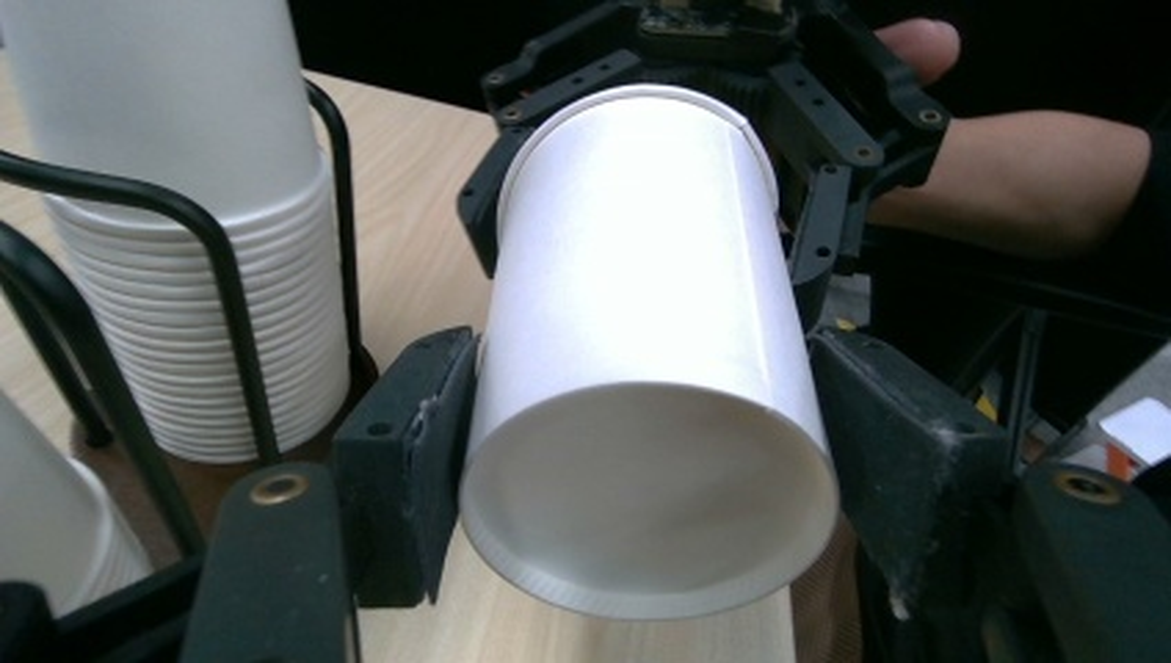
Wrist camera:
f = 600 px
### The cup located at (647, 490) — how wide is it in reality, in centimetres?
About 4.4 centimetres across.

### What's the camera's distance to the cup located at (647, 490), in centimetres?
About 7.8 centimetres from the camera.

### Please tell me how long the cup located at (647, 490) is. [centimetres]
It measures roughly 10.1 centimetres.

